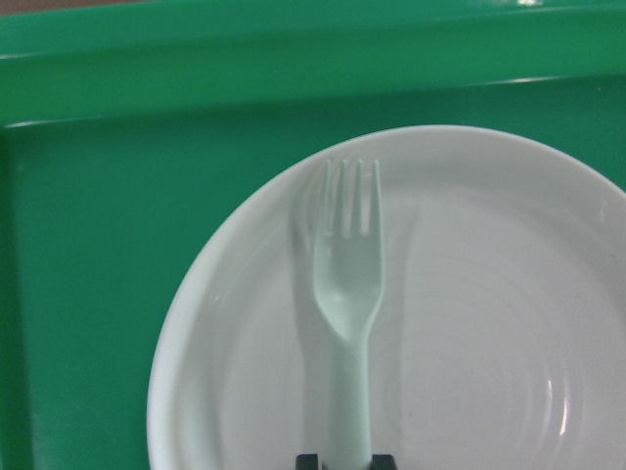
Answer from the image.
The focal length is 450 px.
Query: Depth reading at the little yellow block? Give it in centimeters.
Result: Can't see any little yellow block
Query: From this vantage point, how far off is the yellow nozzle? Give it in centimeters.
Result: Not found
Query: depth from camera for the fork
Give it in centimeters.
Result: 17.3
Query: Check whether the distance from the camera to the surface at x=499, y=344 is below 34 cm. True or false?
Result: True
Query: What's the range from the camera to the surface at x=516, y=118? Give it in centimeters.
Result: 18.3
